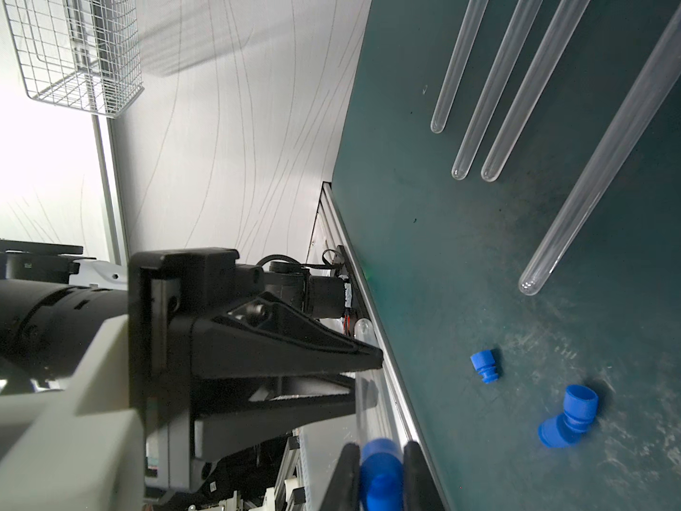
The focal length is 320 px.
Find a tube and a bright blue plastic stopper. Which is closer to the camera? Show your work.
Tube: at (679, 27), depth ≈ 15.0 cm
Bright blue plastic stopper: at (561, 431), depth ≈ 17.7 cm
Comparison: 15.0 < 17.7
Closer to the camera: tube
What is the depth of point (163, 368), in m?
0.134
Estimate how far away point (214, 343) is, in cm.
13.3
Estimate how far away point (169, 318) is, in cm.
13.5
